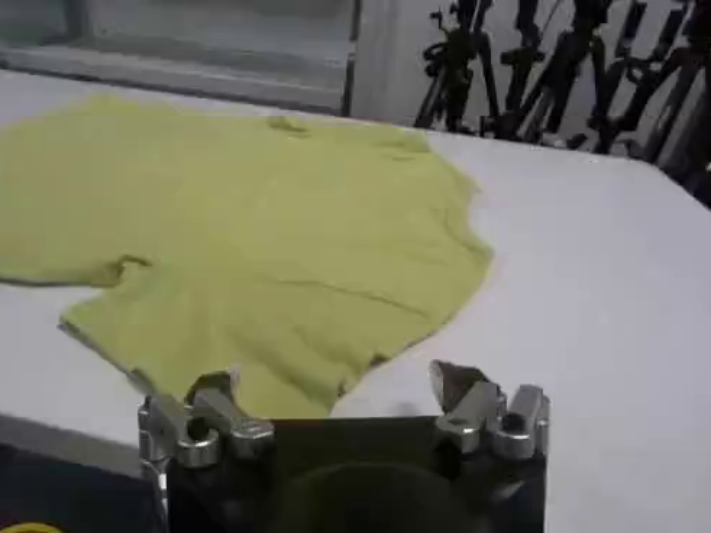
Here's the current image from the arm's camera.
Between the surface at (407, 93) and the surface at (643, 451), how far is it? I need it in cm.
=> 147.0 cm
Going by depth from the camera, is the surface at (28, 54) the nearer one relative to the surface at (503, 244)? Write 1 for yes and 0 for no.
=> 0
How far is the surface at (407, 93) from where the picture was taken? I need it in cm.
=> 156.0 cm
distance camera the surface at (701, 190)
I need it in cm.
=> 112.8 cm
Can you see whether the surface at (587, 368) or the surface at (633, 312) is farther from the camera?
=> the surface at (633, 312)
